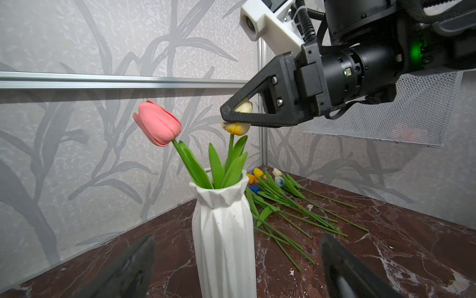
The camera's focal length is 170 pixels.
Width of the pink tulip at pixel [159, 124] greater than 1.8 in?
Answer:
No.
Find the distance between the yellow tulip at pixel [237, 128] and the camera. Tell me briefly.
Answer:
Roughly 7.7 in.
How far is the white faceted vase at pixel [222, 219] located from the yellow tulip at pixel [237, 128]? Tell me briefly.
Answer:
Looks like 3.9 in.
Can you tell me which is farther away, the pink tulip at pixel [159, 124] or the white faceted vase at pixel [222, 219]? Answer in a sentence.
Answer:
That would be the white faceted vase.
